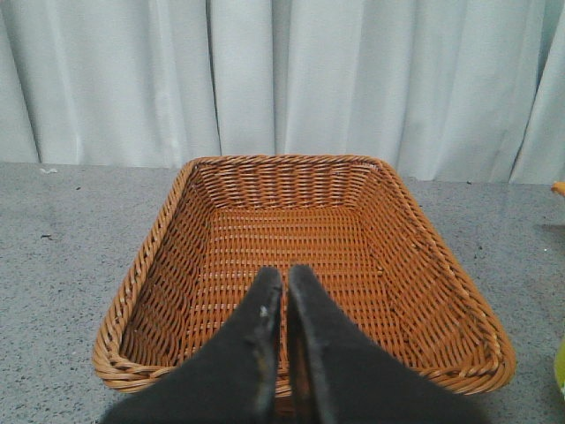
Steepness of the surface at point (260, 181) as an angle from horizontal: 72 degrees
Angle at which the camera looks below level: 28 degrees
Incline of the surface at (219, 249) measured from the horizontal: 1 degree
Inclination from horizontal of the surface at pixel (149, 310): 63 degrees
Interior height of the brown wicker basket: 5.5 cm
